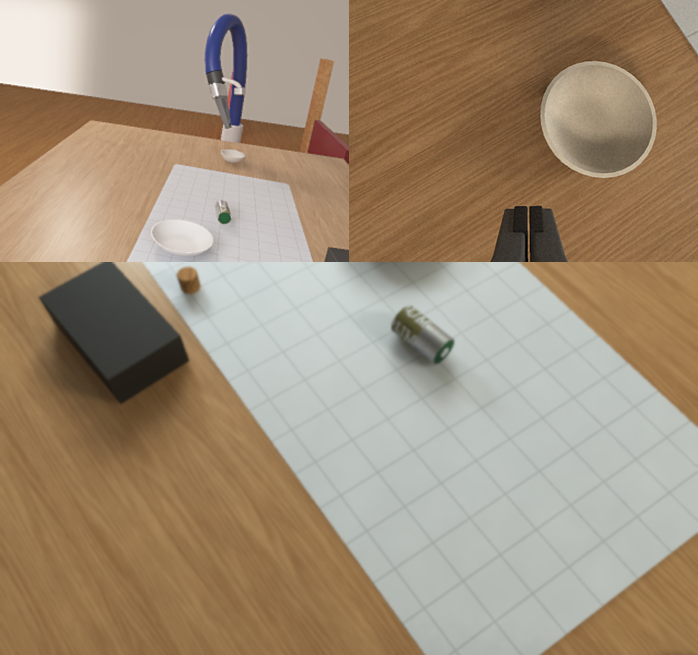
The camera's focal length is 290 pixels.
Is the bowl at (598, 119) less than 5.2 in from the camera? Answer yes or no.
No
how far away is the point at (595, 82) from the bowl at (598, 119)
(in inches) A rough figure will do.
1
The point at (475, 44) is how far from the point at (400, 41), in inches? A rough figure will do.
2
